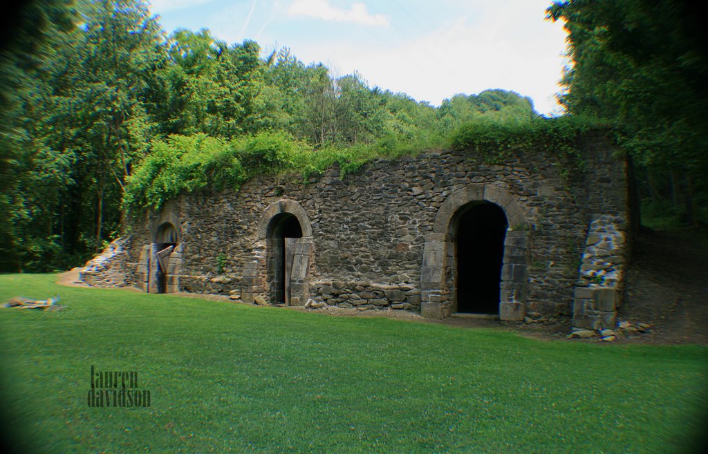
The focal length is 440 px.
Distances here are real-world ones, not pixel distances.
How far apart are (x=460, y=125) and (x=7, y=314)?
10.1 m

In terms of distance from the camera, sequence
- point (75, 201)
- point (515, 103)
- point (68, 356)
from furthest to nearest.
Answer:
point (515, 103)
point (75, 201)
point (68, 356)

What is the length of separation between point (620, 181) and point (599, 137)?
106 cm

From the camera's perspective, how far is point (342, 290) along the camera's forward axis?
12227mm

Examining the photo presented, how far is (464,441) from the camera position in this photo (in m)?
3.85

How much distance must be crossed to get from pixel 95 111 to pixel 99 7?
1547 centimetres

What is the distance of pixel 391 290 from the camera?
11.4m

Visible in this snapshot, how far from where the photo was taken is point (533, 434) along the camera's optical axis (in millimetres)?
3971

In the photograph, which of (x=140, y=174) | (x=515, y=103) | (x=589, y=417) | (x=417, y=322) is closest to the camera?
(x=589, y=417)

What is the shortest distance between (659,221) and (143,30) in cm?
2565

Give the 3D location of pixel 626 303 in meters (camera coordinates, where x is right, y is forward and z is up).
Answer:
(5.51, 8.90, -1.54)

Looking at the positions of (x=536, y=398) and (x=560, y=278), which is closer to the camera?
(x=536, y=398)

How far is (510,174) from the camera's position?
10227 millimetres

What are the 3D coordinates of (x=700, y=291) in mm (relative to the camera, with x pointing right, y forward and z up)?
(7530, 9586, -1399)

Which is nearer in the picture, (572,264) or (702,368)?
(702,368)

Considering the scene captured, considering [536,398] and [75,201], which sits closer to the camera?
[536,398]

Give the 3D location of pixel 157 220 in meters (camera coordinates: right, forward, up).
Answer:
(-7.78, 17.48, 0.27)

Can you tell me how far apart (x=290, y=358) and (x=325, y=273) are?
6335 mm

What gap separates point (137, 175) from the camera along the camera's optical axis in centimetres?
1862

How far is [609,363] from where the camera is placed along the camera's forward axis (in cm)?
627

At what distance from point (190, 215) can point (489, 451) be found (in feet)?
47.6

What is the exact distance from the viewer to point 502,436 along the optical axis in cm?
394

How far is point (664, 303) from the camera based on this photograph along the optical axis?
8.89 metres
